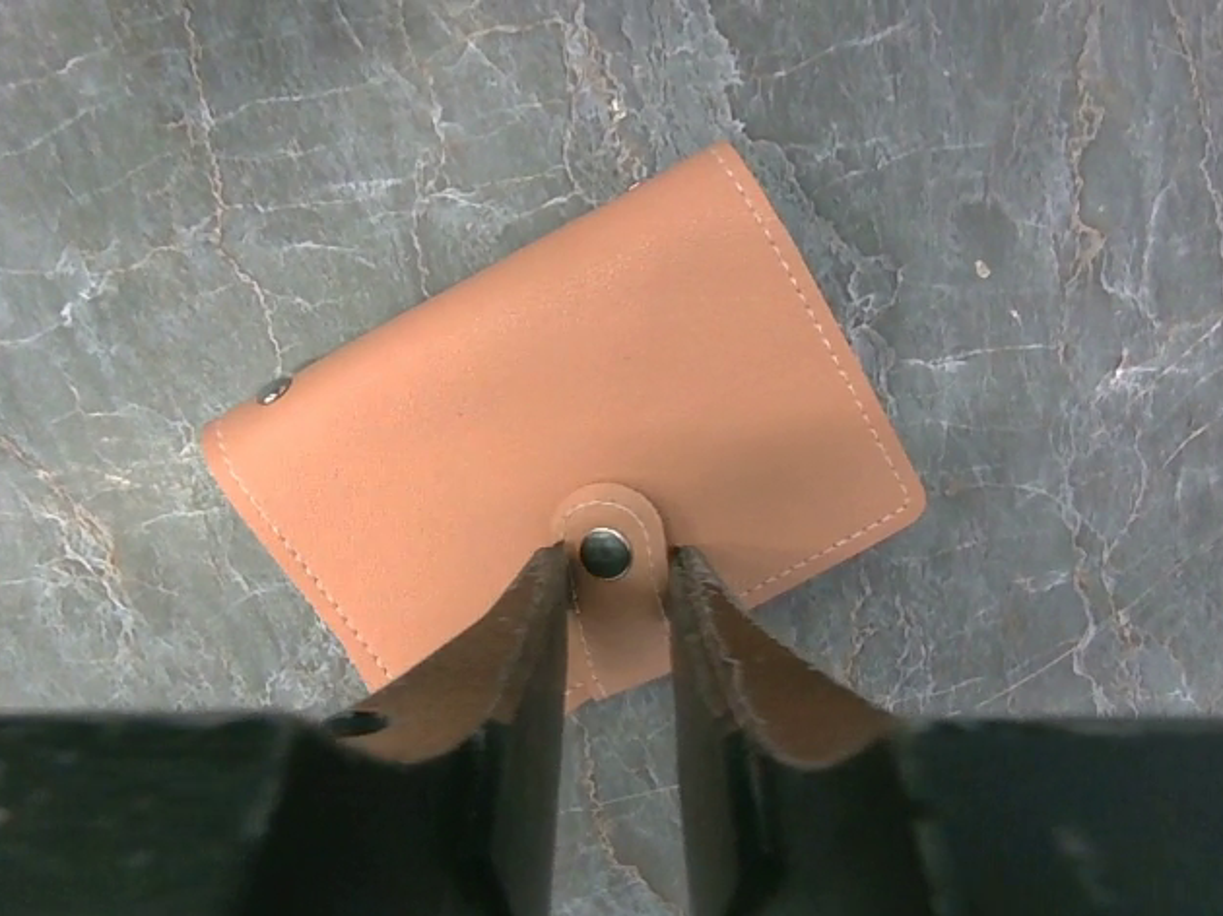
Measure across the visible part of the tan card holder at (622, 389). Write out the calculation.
Actual size ≈ 10.6 cm
Edge pixels: (319, 610), (838, 326)
Apparent size = √((838 - 319)² + (610 - 326)²) = 592 px
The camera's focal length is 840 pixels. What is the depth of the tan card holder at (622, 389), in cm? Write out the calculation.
Depth = focal length × actual size / apparent size = 840 × 10.6 / 592 = 15.0 cm
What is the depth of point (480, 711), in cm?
7.7
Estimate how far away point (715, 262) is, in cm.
14.1
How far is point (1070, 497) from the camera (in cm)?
17.7
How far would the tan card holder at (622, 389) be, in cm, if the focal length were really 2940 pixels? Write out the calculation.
Depth = focal length × actual size / apparent size = 2940 × 10.6 / 592 = 52.6 cm
